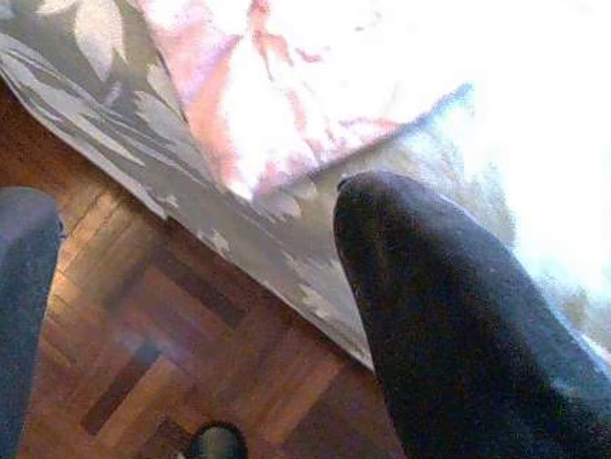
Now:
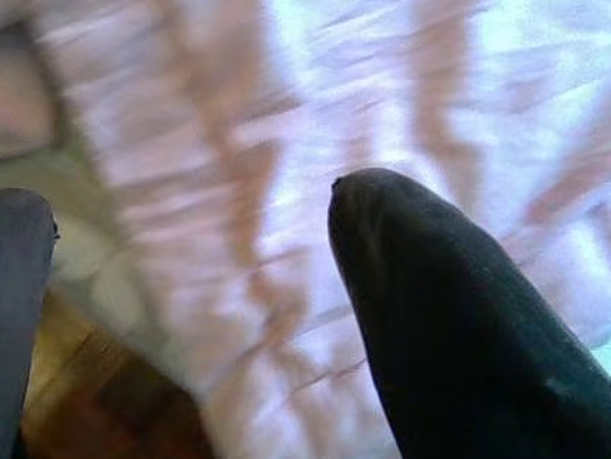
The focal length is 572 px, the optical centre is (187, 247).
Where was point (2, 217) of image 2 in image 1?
on the gripper
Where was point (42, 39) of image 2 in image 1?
out of view
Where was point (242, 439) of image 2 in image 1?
[228, 137]
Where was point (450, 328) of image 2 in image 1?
on the gripper
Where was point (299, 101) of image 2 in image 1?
out of view
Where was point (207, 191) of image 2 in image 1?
out of view
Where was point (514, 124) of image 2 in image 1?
out of view
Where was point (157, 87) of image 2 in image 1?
out of view
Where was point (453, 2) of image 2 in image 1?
out of view
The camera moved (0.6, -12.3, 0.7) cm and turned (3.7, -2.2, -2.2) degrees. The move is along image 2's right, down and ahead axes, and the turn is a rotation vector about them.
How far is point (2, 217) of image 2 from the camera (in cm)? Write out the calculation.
Match in image 1: it moves with the camera, so can't triangulate
Depth ≈ 8.1 cm
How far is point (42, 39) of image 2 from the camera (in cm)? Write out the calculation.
Match in image 1: out of view, so can't triangulate
Depth ≈ 22.8 cm
